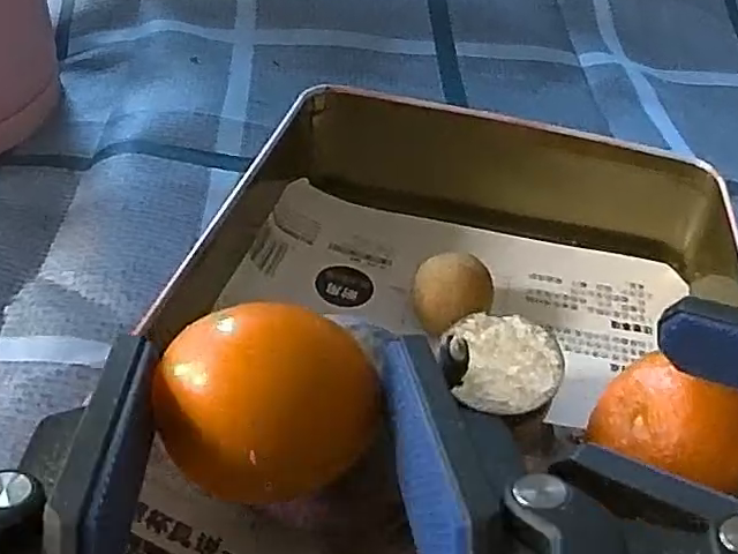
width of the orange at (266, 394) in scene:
3.5 centimetres.
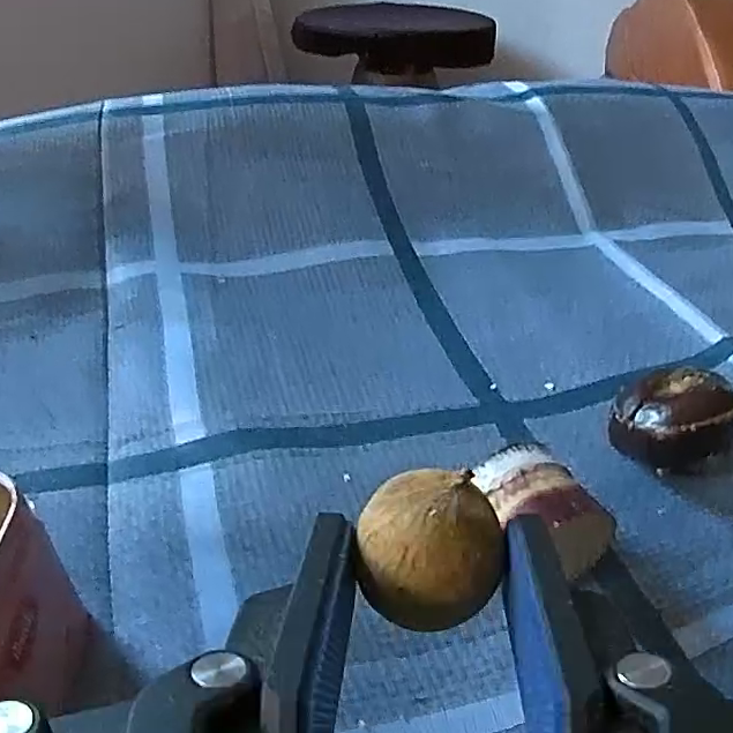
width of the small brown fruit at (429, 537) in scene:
2.3 centimetres.
